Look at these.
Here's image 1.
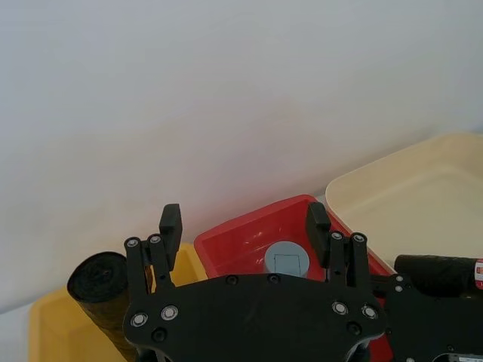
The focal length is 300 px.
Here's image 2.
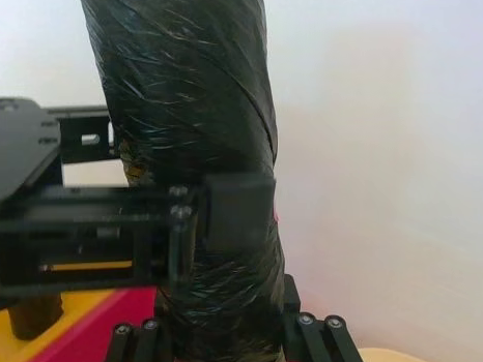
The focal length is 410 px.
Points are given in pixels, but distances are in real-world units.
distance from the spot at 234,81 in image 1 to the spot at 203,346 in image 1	11 in
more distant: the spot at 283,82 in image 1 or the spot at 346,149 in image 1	the spot at 346,149 in image 1
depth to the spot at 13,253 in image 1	13 in
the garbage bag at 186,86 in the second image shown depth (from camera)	4 in
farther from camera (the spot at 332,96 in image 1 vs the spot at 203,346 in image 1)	the spot at 332,96 in image 1
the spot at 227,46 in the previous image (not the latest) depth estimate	12 in
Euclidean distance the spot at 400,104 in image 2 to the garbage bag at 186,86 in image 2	9 in
